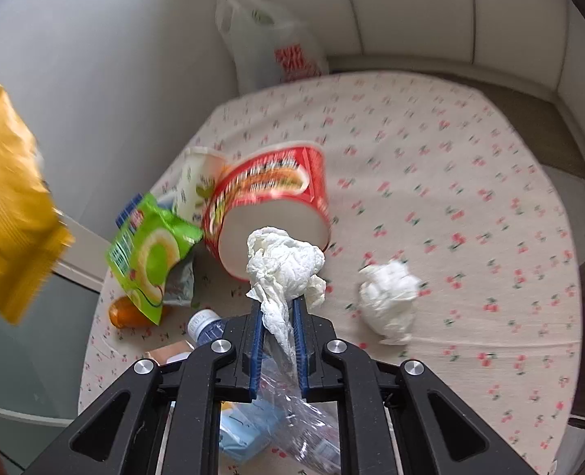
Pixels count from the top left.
Q1. camera to the cherry-print tablecloth at pixel column 443, row 175 distance pls
Answer in inches. Number only.
A1. 8.6

Q2. Compute the depth of point column 191, row 370 in camera coordinates. Answer in inches. Number only.
A2. 2.5

Q3. Out of the paper cup at pixel column 195, row 183 and the white plastic shopping bag at pixel column 272, row 44, which one is the farther away?
A3. white plastic shopping bag

Q4. Now find how far the white plastic shopping bag at pixel column 272, row 44 is from the crumpled white tissue at pixel column 285, row 264. Answer in inches. Number only.
A4. 27.5

Q5. Can you tell me whether the crumpled white tissue at pixel column 285, row 264 or the red noodle cup at pixel column 272, row 199 is closer to the camera?
A5. crumpled white tissue

Q6. From where this photo was taken, how far away is point column 145, row 209? Answer in inches. Number only.
A6. 8.8

Q7. In this picture, how far from the camera is point column 393, row 193? Answer in inches. Number only.
A7. 9.0

